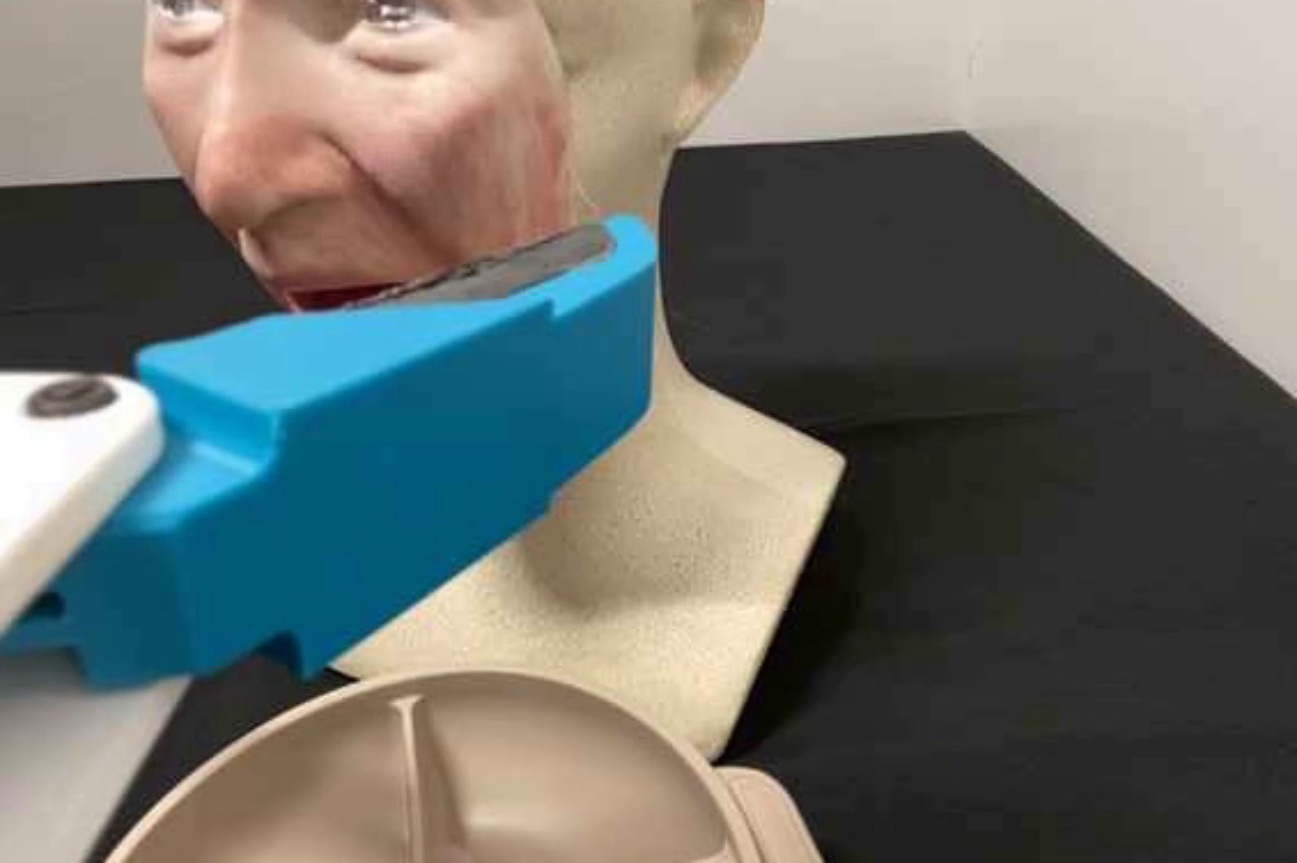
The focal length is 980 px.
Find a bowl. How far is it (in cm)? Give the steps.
Location: (448, 845)
Edge pixels: (148, 814), (797, 814)
Apparent size = 797 − 148 = 649 px
True size ≈ 18.0 cm
Distance = focal length × true size / apparent size = 980 × 18.0 / 649 = 27.2 cm
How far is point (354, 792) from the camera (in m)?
0.310
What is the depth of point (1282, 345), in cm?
52.3
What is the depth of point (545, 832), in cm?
31.0
